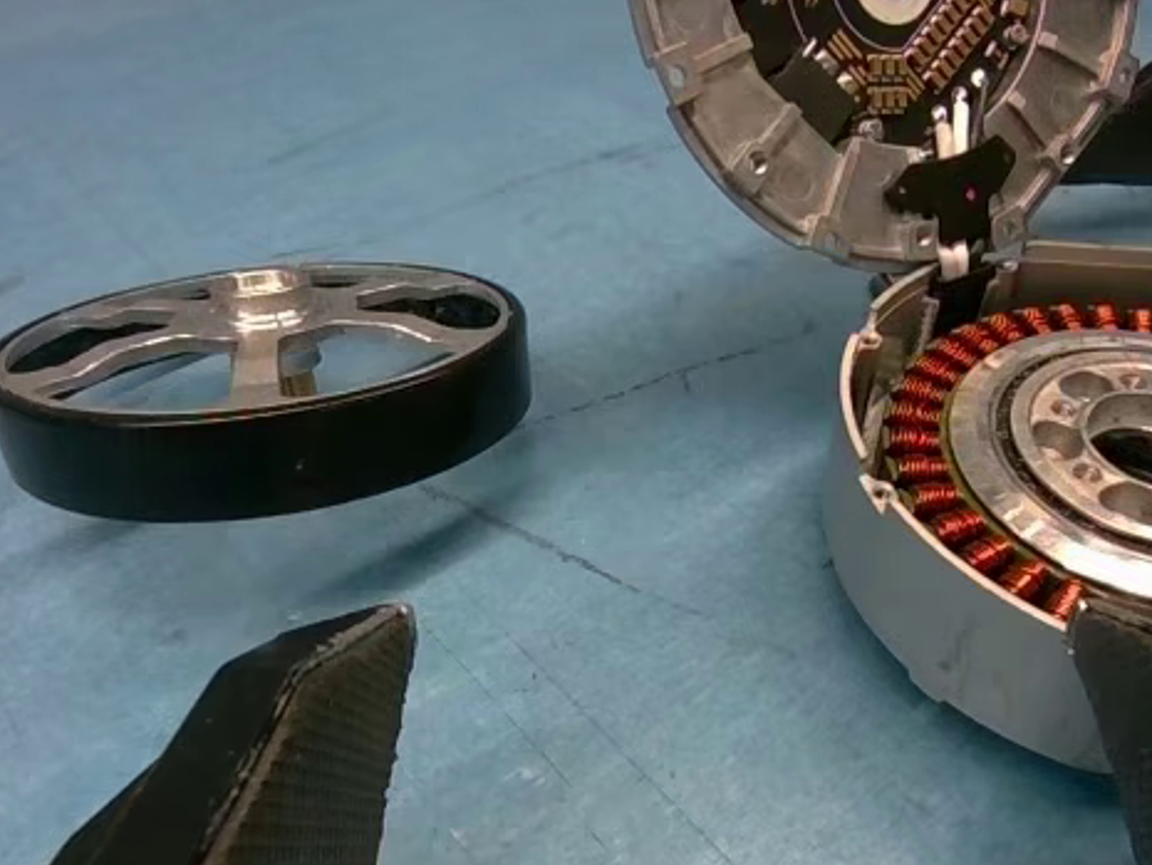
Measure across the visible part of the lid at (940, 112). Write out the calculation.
Real span ≈ 7.3 cm
Edge pixels: (670, 112), (1106, 112)
Span in pixels = 1106 - 670 = 436 px
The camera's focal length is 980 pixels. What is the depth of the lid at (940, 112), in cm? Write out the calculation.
Depth = focal length × real span / span in pixels = 980 × 7.3 / 436 = 16.4 cm
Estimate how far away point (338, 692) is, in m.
0.083
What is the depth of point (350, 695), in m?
0.086
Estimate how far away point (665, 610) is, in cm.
15.7
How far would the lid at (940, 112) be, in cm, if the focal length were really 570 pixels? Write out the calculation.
Depth = focal length × real span / span in pixels = 570 × 7.3 / 436 = 9.5 cm
